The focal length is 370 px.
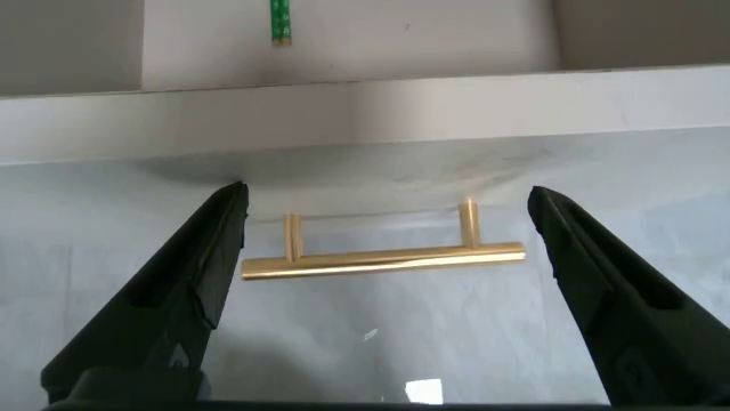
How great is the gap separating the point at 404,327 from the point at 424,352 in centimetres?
5.6

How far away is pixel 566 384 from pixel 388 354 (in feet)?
1.039

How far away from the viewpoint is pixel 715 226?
69.7 cm

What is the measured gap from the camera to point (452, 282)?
67.7 centimetres

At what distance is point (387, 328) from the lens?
2.168ft

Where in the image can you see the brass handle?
(383, 263)

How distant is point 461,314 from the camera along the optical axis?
669 millimetres

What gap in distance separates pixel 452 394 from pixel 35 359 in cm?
73.3

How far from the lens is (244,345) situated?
0.661 m

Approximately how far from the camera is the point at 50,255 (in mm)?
691

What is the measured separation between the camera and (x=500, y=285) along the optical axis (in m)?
0.678

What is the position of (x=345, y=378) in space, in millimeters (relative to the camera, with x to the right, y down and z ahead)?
(-30, 304, 655)

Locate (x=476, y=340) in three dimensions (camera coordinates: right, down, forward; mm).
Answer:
(201, 240, 658)

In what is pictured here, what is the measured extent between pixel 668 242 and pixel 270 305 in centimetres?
74.6

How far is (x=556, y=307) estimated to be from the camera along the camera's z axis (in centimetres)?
66.6
